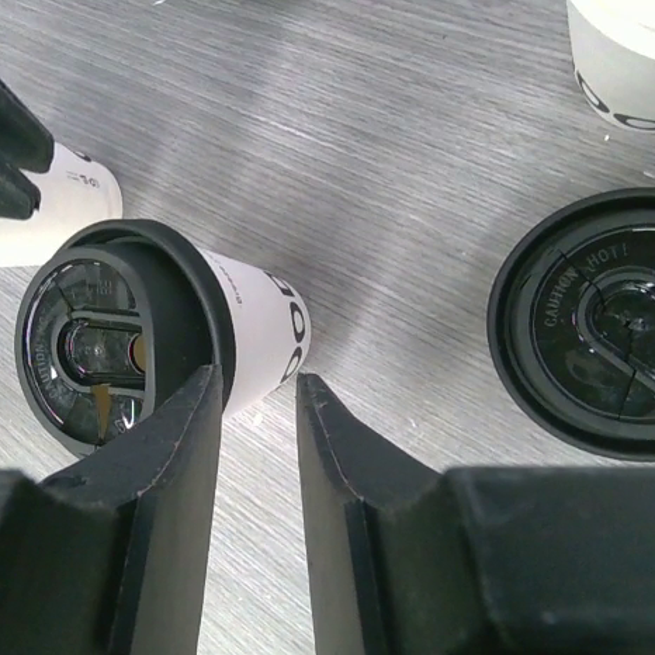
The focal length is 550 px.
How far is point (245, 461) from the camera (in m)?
0.298
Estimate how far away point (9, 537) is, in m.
0.037
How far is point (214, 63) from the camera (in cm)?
29.7
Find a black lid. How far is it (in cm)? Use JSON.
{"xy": [603, 298], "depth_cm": 17.2}
